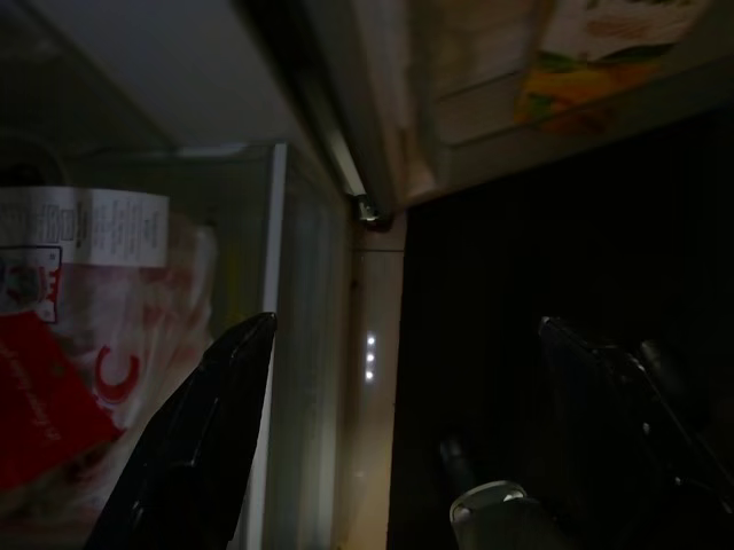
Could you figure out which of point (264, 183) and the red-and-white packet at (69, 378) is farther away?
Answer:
point (264, 183)
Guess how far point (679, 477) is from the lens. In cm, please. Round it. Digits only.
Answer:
7
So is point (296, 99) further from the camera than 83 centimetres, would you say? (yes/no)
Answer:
No.
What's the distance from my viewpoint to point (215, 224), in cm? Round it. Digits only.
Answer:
36
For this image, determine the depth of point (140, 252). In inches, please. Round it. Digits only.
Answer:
11
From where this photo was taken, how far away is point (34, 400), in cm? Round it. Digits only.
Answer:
24
